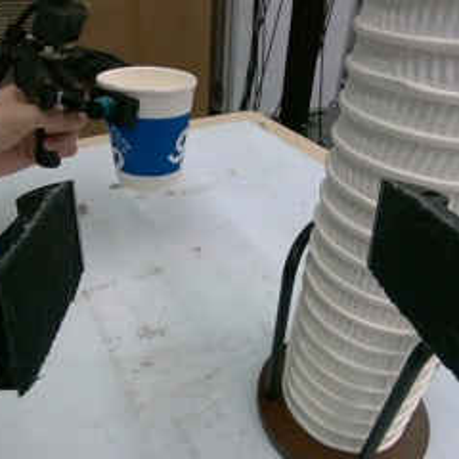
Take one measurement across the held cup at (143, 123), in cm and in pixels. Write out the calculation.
True size ≈ 10.6 cm
Edge pixels: (139, 190), (147, 68)
Size in the image = √((147 - 139)² + (190 - 68)²) = 122 px
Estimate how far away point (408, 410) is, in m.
0.226
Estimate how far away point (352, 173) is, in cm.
16.7
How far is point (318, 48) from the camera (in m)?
1.419
